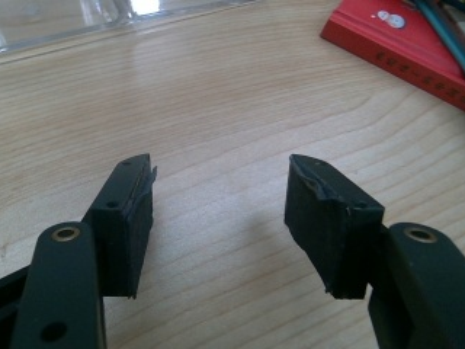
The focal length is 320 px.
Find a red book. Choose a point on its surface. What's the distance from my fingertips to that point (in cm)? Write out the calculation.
Where the fingertips would meet: pixel (216, 180), depth ≈ 11.2 cm
Red book: pixel (378, 28), depth ≈ 15.0 cm
Ahead = object depth - fingertip depth = 15.0 - 11.2 = 3.8 cm
Right of the fingertips ≈ 8.1 cm
Down from the fingertips ≈ -7.2 cm
Total distance = √(ahead² + right² + down²) = √(3.8² + 8.1² + (-7.2)²) = 11.5 cm
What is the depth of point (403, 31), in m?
0.15
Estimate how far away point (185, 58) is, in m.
0.15
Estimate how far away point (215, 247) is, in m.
0.11
